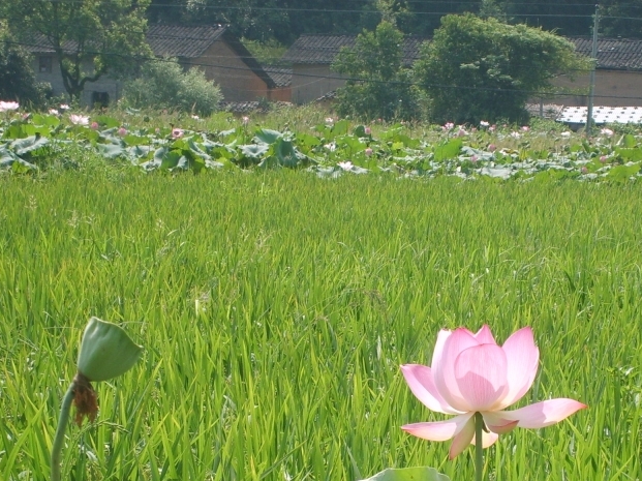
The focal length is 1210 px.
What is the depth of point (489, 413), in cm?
144.6
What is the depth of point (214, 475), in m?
1.623
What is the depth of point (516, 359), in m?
1.448
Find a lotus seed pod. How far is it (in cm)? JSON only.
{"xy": [105, 351], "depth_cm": 142.8}
